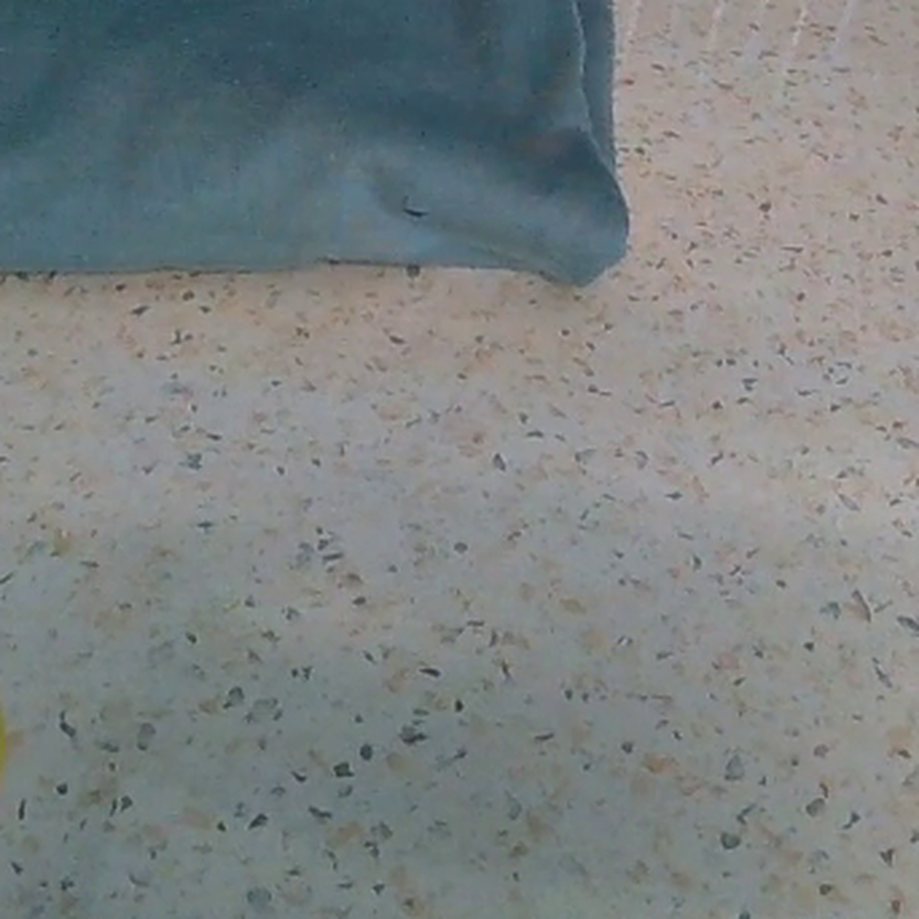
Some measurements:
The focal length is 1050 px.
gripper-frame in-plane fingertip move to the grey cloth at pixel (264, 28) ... Left: 64 mm, up: 20 mm
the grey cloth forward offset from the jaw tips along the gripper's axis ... 197 mm
